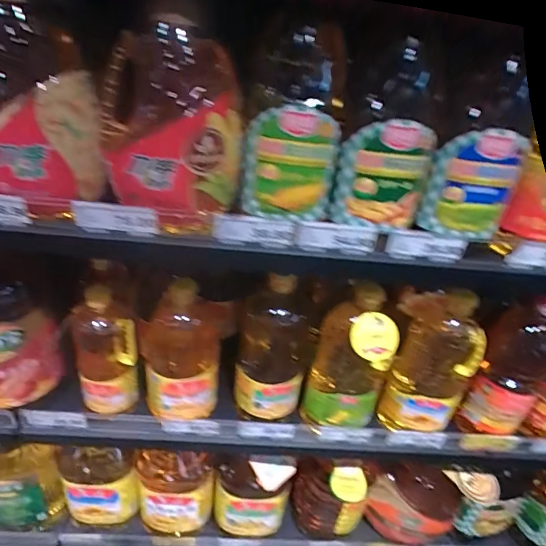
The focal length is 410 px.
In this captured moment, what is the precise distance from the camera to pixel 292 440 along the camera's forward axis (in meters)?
0.69

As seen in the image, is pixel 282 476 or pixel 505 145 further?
pixel 282 476

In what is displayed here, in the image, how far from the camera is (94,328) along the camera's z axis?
60.6 centimetres

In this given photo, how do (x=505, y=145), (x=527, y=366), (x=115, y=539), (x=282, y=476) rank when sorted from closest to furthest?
(x=505, y=145) < (x=527, y=366) < (x=282, y=476) < (x=115, y=539)

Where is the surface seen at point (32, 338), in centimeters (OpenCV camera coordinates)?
(-35.9, 9.8, 61.2)

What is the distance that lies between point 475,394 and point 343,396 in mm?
238

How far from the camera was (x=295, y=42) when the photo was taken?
402 mm

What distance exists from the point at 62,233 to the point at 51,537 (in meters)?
0.75

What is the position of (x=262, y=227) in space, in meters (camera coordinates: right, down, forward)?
(-0.012, -0.053, 0.477)

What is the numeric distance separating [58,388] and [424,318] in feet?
2.00

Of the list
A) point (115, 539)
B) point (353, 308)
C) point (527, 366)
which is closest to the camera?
point (353, 308)

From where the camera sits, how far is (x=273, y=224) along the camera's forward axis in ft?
1.56

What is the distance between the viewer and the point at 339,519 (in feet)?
2.87

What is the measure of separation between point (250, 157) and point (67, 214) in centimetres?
21.7

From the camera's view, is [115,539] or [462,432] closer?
[462,432]

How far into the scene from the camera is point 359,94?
0.44 metres

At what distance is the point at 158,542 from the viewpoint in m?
0.87

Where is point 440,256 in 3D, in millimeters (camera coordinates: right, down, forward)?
(203, -20, 496)

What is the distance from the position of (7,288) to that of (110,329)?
0.15m

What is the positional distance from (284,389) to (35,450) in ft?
1.76

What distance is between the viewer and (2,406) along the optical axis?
635 millimetres

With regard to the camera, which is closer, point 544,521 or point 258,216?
point 258,216

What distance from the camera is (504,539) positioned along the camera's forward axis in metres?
0.97
